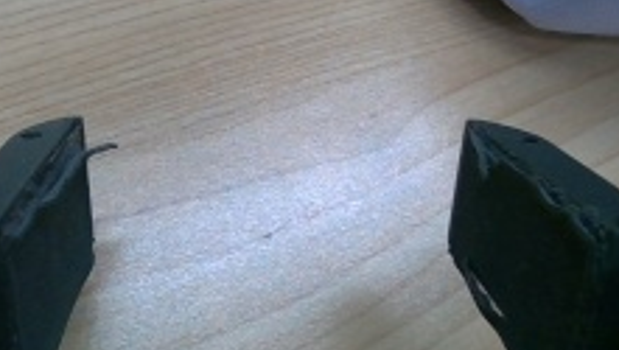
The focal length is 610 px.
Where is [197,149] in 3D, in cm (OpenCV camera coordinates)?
(-2.4, -0.5, 12.6)

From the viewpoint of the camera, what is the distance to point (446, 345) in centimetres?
12.1

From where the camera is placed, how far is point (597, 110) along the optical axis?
0.524 ft

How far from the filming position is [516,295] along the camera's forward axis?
84 mm

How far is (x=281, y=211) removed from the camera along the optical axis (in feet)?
0.409

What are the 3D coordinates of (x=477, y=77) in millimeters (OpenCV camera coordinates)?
(40, -24, 155)

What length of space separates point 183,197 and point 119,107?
25mm

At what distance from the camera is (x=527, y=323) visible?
0.083 metres

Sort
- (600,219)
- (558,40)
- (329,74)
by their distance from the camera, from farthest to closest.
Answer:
(558,40) → (329,74) → (600,219)

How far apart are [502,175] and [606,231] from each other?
17 mm

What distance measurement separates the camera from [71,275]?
8.6 centimetres

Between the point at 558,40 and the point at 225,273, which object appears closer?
the point at 225,273

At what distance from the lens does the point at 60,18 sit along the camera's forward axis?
132 mm

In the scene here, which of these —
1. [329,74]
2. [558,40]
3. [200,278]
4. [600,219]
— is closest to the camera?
[600,219]

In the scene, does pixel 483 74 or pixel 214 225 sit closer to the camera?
pixel 214 225

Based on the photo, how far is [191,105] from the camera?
5.14 inches

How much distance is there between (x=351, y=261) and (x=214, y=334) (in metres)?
0.031

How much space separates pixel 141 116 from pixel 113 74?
12mm

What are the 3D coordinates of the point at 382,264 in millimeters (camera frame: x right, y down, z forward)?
(14, 18, 125)

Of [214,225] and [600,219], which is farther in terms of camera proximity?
[214,225]

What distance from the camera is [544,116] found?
15.4 cm

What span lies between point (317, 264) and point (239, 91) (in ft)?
0.140

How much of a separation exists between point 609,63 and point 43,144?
14.6 cm
